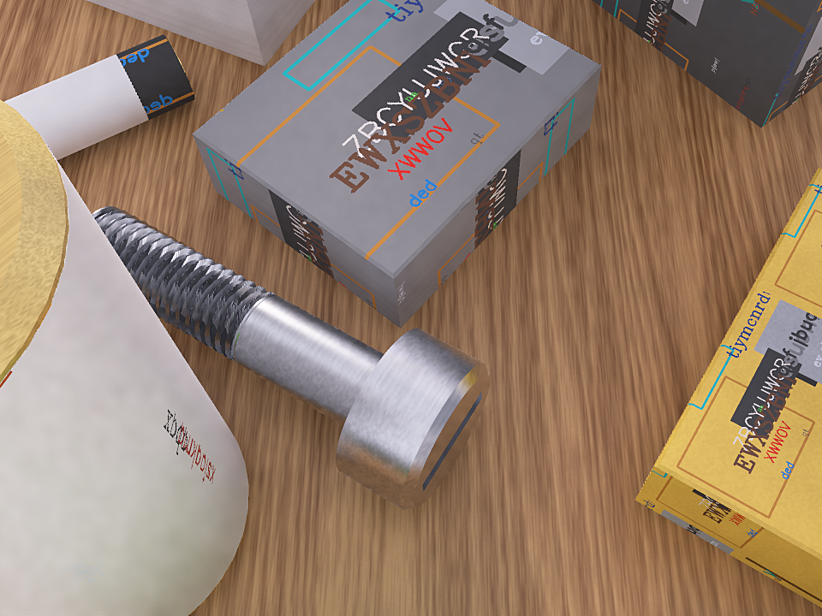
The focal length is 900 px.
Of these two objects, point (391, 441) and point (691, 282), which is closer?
point (391, 441)

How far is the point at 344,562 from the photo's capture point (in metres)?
0.212

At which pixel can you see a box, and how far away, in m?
[399,139], 0.236 m

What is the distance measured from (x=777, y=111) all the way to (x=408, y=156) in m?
0.114

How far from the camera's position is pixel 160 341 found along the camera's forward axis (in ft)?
0.515

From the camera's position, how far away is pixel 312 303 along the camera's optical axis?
0.806ft

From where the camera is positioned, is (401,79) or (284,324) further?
(401,79)

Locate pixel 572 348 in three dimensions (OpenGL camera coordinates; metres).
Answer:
(0.042, -0.011, -0.235)

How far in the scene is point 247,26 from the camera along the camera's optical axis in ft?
0.896

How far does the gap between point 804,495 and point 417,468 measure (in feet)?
0.265

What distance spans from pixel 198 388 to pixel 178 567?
0.119ft

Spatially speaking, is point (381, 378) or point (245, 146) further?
point (245, 146)

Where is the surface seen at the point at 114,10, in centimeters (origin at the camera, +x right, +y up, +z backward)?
(-10.0, 10.0, -30.2)

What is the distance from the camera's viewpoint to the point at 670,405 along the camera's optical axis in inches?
8.90

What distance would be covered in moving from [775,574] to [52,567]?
0.496 feet

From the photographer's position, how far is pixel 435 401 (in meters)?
0.189

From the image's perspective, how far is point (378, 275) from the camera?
0.222m

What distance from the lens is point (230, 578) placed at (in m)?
0.211
